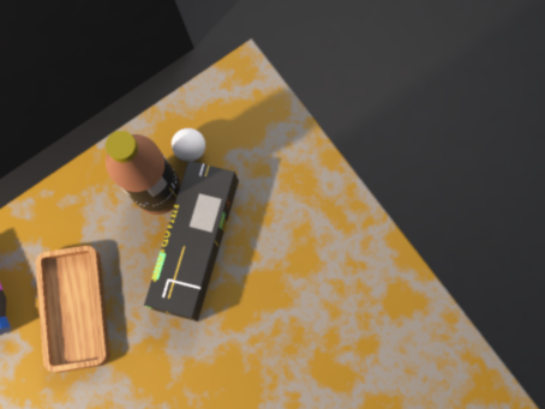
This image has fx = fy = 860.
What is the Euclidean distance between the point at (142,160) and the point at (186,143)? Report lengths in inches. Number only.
5.1
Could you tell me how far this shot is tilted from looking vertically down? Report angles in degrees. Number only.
14
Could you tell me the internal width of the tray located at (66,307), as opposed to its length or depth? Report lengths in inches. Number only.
2.3
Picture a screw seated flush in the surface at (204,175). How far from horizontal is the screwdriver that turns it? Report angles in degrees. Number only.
90
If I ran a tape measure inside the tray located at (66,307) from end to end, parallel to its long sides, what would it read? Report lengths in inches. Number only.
5.0
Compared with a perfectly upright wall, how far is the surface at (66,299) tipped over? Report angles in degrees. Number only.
90
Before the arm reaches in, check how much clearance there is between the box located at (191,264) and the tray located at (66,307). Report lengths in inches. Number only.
2.1
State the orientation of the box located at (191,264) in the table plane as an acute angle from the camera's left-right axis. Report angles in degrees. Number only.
75
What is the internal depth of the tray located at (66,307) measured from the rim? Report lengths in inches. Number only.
0.6
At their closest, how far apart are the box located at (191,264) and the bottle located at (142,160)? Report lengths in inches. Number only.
0.2
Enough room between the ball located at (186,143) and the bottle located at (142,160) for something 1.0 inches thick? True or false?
false
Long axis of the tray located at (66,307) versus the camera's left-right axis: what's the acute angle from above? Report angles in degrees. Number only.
82
